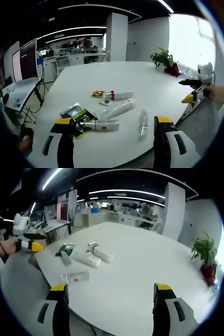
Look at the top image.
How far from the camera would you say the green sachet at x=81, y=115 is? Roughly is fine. About 0.27 m.
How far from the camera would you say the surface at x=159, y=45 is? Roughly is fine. About 2.05 m.
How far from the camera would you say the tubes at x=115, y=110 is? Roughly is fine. About 0.31 m.
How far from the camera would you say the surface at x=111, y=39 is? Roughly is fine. About 2.51 m.
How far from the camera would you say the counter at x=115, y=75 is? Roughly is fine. About 0.69 m.
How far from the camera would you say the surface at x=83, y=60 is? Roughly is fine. About 2.15 m.
